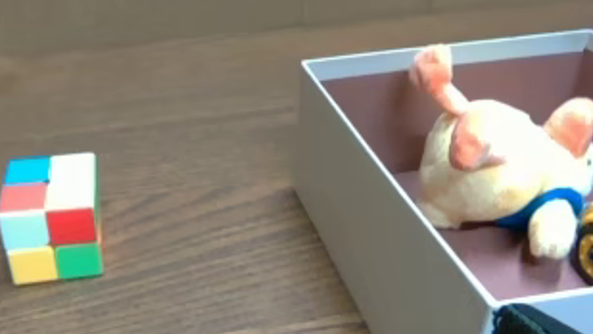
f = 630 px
Prompt: Could you estimate how far the point at [444, 248] is from the camera?
Response: 23.9 centimetres

Prompt: hey which is further back, the point at [190, 144] or the point at [536, 315]
Response: the point at [190, 144]

Prompt: Quick one: the point at [267, 208] nearer the lens than the point at [104, 269]? Write 1 for yes and 0 for no.
Response: 0

Prompt: quick check: the point at [569, 181] or the point at [540, 96] closer to cam?
Response: the point at [569, 181]

